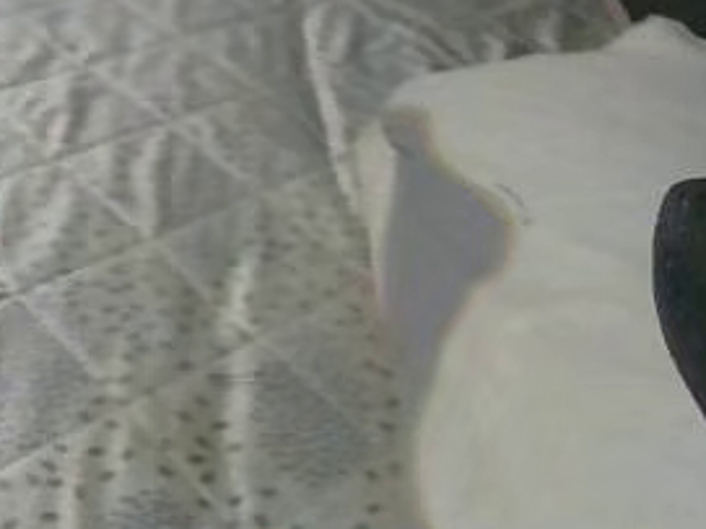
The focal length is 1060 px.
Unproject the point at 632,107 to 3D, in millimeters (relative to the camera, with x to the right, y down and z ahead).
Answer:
(149, -85, 577)

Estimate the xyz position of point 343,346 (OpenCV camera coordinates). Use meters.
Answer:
(-0.006, 0.047, 0.640)

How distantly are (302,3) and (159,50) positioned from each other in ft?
0.557

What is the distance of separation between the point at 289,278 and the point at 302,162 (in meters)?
0.126

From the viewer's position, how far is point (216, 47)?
2.833 feet

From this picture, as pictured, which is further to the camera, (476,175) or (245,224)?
(245,224)

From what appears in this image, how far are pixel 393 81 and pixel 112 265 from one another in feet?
1.095

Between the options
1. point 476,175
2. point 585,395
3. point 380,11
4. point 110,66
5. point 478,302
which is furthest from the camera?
point 380,11

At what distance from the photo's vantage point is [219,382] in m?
0.595

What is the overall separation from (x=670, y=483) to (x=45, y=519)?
280mm

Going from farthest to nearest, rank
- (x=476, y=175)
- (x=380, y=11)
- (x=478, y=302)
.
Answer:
1. (x=380, y=11)
2. (x=476, y=175)
3. (x=478, y=302)

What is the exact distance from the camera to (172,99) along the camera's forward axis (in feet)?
2.604

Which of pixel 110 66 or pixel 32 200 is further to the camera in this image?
pixel 110 66

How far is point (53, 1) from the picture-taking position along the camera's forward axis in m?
0.866

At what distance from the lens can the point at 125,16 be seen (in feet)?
2.857

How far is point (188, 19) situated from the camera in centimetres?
88.8

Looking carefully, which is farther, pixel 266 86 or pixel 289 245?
pixel 266 86

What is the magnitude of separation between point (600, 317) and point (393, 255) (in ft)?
0.569

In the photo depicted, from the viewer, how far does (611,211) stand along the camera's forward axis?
0.504 metres

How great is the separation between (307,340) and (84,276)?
0.454 feet

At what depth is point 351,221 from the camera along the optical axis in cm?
73.0

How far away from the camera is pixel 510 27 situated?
3.247ft

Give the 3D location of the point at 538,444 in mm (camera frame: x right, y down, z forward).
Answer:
(72, 69, 433)
